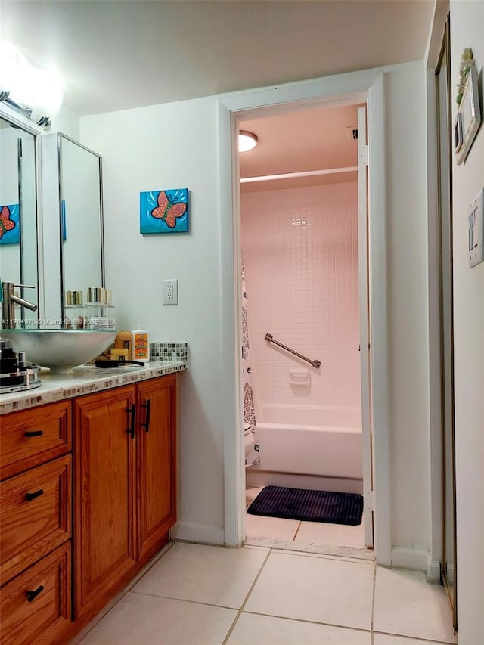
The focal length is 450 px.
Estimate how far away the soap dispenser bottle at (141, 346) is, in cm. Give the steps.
Opposite edges: (140, 329), (140, 362)
True size ≈ 14.9 cm
Size in the image = 362 - 329 = 33 px
Distance = focal length × true size / size in the image = 450 × 14.9 / 33 = 203.2 cm
